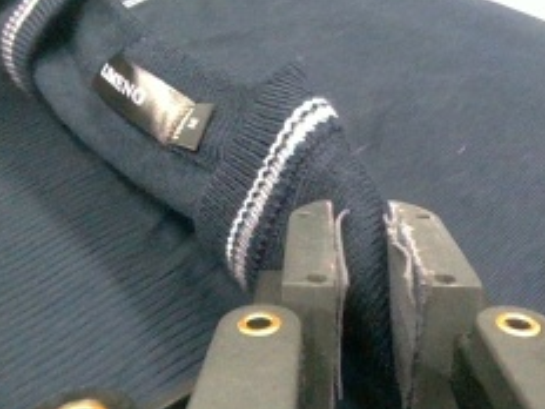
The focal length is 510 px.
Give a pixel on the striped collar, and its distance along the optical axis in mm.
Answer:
[292, 151], 126 mm

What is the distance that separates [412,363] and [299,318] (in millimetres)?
20

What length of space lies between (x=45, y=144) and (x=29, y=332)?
0.100m

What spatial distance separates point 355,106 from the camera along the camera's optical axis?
0.838 feet

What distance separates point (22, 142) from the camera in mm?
248

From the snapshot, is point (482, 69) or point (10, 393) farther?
point (482, 69)

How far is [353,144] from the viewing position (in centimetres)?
23.2

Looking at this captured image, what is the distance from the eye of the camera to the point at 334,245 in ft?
0.295

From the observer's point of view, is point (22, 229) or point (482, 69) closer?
point (22, 229)

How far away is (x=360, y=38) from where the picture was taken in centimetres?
30.9

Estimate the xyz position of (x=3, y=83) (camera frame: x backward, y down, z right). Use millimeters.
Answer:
(-288, -64, -142)

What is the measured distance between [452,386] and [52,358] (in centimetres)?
13.6

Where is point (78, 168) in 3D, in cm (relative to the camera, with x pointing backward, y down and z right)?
(-22.9, -1.5, -8.3)

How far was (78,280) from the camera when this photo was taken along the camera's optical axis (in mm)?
189

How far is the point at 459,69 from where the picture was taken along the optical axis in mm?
277

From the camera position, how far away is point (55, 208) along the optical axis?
214 mm

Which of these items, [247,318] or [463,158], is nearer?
[247,318]

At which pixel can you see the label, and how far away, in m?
(156, 102), 0.184 m
